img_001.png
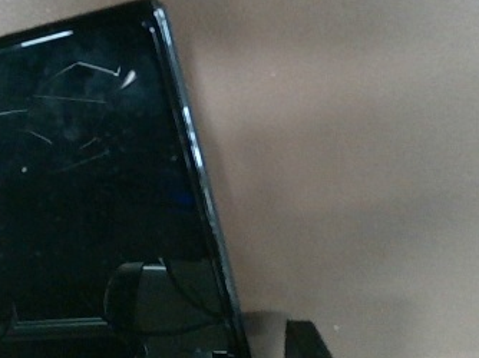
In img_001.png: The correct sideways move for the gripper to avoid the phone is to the right.
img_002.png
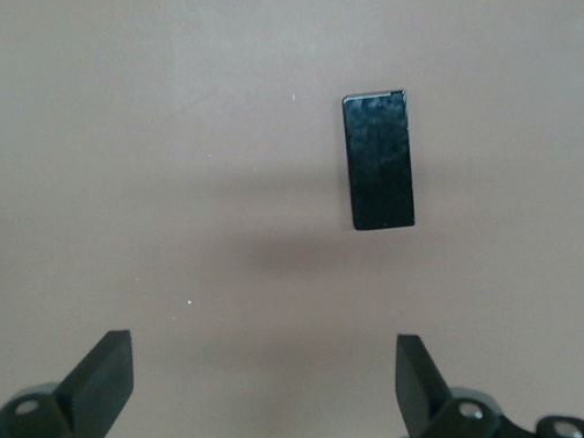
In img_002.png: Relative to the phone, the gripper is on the left.
